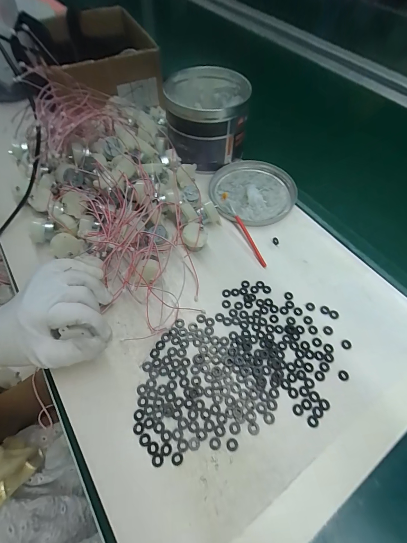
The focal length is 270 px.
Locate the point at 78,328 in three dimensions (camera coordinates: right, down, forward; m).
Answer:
(-0.124, 0.057, 0.270)

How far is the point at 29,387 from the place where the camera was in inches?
13.69

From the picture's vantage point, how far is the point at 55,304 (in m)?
0.26

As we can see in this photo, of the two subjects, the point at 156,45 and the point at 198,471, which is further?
the point at 156,45

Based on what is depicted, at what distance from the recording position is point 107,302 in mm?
307

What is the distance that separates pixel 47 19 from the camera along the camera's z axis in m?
0.47

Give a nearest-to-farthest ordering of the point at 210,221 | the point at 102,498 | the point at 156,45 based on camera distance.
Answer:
the point at 102,498 → the point at 210,221 → the point at 156,45

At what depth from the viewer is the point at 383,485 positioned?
234 mm

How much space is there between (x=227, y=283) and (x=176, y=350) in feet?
0.33

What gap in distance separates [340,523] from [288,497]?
0.145ft

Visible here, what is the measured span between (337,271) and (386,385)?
0.449 ft

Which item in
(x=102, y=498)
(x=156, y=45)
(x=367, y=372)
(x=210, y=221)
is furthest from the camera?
(x=156, y=45)

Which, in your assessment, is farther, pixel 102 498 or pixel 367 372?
pixel 367 372

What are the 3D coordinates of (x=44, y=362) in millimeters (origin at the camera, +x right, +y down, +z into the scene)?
(-150, 85, 255)

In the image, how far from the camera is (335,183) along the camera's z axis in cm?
115.4

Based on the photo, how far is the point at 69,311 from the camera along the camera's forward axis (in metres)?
0.26

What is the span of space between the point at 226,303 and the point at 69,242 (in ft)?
0.69

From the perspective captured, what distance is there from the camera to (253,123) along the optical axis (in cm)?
84.2

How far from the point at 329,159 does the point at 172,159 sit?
90.7 centimetres

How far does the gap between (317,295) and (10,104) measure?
64.5 cm

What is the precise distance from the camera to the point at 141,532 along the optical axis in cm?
21.6

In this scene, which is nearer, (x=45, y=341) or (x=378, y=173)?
(x=45, y=341)

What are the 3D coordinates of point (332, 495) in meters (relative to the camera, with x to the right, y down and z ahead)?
(0.110, 0.190, 0.231)
